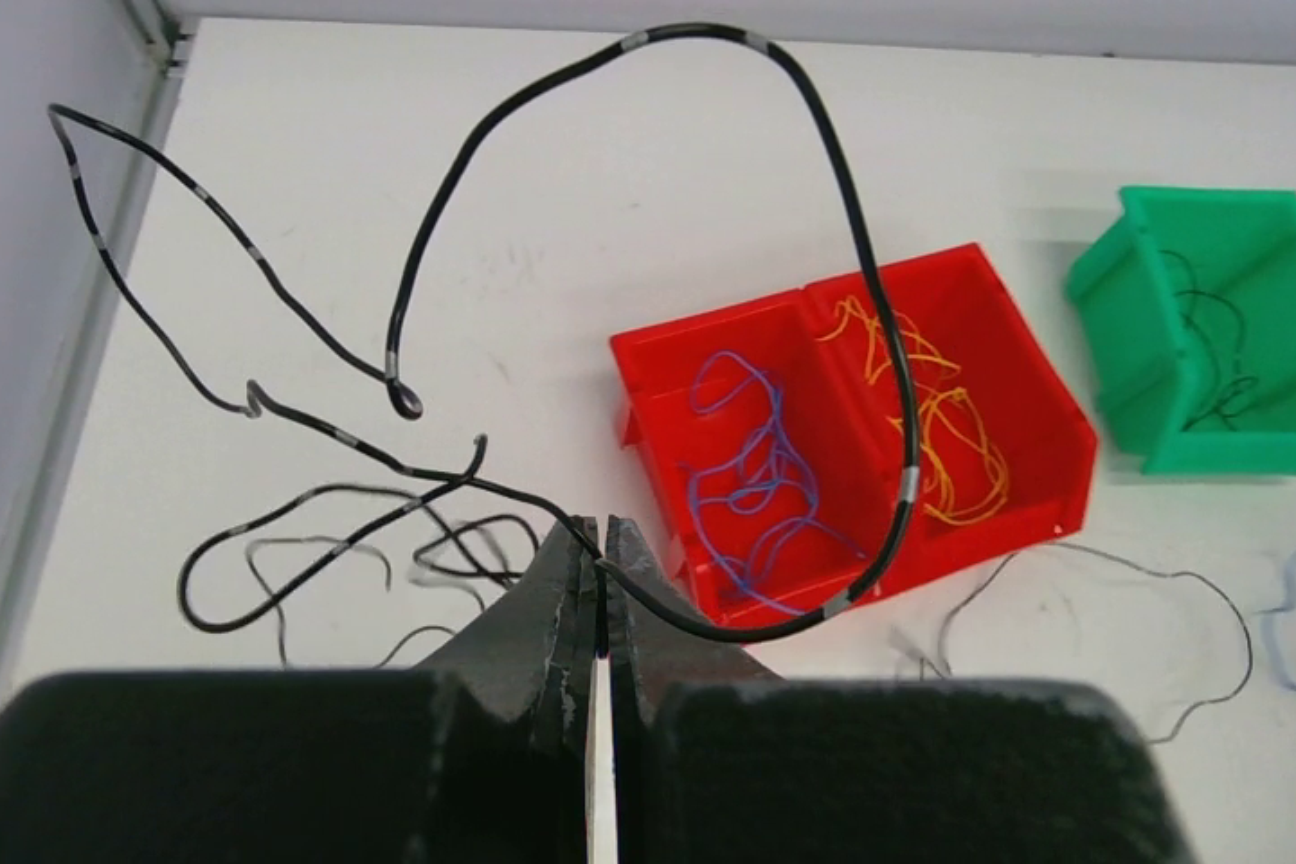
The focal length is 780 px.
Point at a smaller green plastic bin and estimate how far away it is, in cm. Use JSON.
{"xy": [1205, 292], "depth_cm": 55.5}
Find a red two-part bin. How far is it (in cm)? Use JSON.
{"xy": [1008, 436], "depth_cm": 48.2}
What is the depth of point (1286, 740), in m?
0.444
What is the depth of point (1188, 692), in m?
0.453
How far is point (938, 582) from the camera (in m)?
0.473
